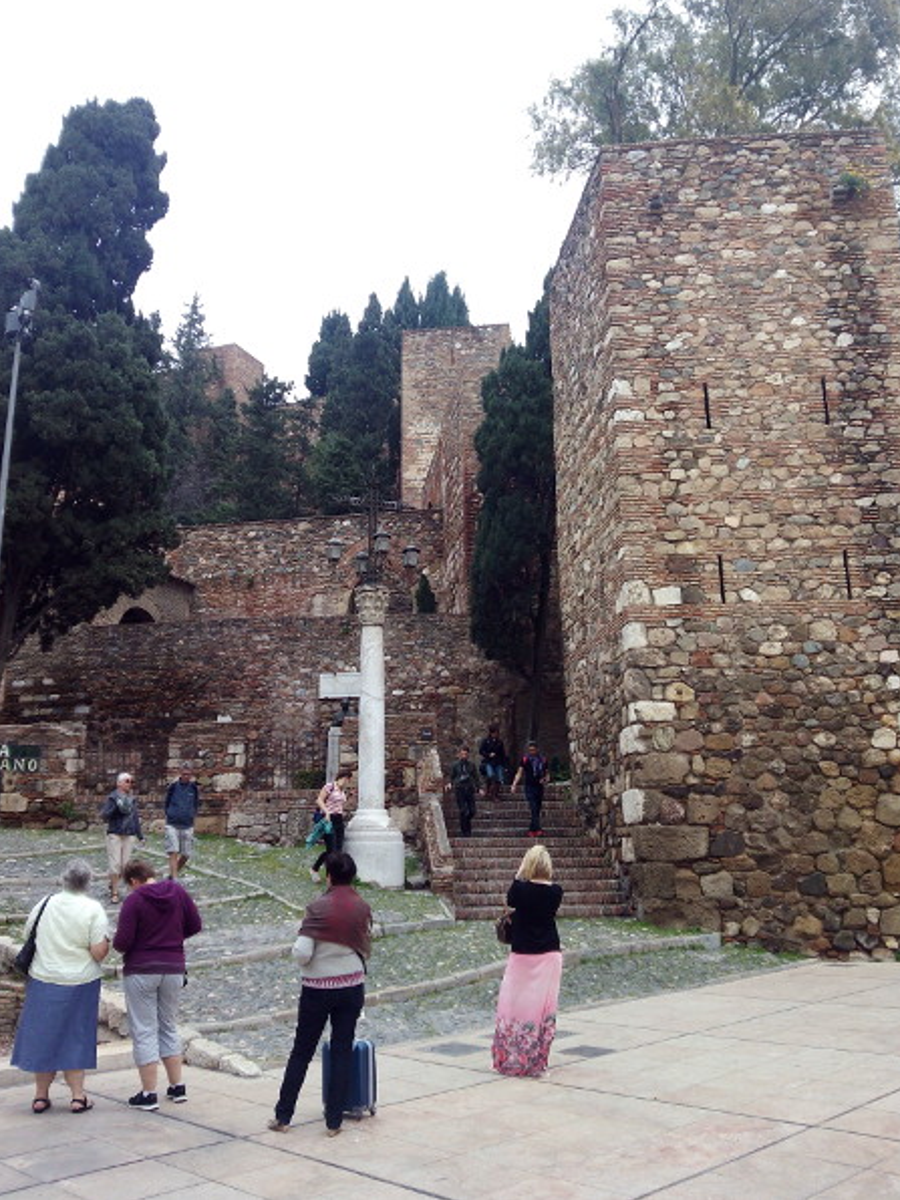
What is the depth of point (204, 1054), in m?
6.539
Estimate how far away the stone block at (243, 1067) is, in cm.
629.1
